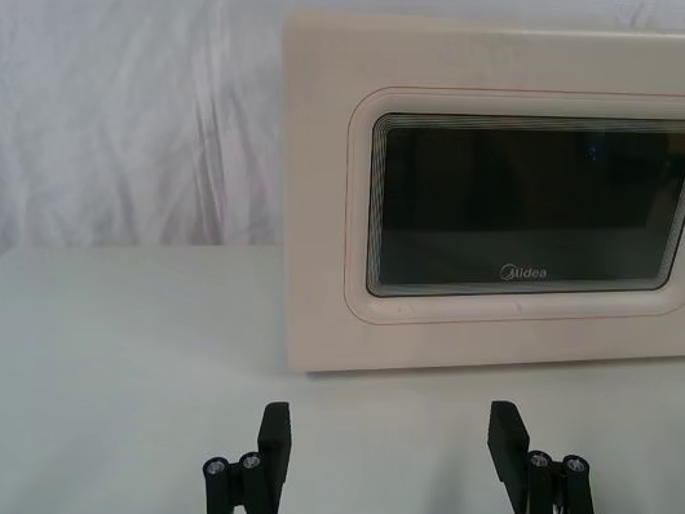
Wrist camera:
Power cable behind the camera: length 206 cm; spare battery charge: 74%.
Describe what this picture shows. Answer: A pale Midea microwave with a dark window sits on a white surface in front of a white cloth, with two black gripper fingers at the bottom edge.
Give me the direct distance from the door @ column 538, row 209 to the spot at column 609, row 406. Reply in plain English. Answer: A straight line from the door @ column 538, row 209 to the spot at column 609, row 406 would be 15.4 centimetres long.
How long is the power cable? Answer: The power cable is 206 cm long.
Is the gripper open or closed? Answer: It is open.
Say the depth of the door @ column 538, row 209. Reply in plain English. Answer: The door @ column 538, row 209 sits 34.5 centimetres from the camera.
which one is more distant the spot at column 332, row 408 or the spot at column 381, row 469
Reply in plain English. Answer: As for the spot at column 332, row 408 and the spot at column 381, row 469, the farther away is the spot at column 332, row 408.
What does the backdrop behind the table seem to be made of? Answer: It seems to be made of thin, wrinkled white fabric.
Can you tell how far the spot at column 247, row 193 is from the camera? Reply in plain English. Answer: From the viewpoint of this photo, the spot at column 247, row 193 is 69.3 centimetres away.
